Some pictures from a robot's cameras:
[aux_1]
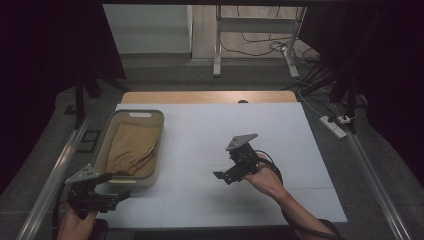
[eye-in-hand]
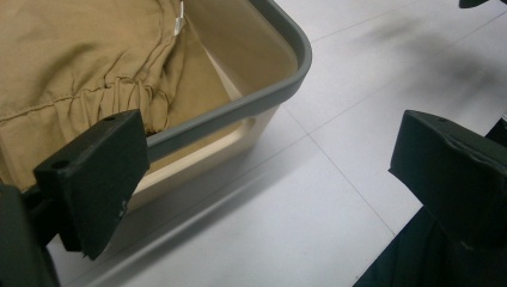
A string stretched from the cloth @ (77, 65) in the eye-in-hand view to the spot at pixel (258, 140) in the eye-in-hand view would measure 0.137 m.
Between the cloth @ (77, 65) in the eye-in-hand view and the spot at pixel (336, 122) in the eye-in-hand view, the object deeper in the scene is the spot at pixel (336, 122) in the eye-in-hand view.
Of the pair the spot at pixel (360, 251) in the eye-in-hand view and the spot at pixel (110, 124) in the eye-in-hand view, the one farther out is the spot at pixel (360, 251) in the eye-in-hand view.
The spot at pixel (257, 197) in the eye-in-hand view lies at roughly 0.192 m from the camera.
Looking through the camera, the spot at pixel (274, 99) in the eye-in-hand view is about 0.138 m away.
